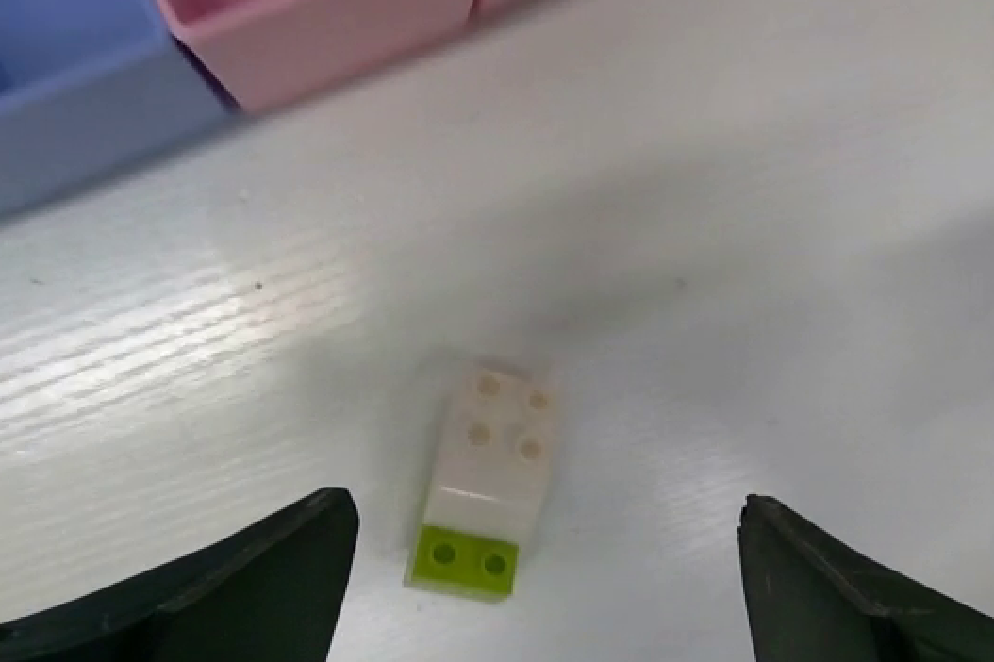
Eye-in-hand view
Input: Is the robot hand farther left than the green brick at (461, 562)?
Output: No.
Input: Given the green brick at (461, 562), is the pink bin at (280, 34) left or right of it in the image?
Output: Left.
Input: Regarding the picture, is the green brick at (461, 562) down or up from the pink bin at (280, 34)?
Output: Down.
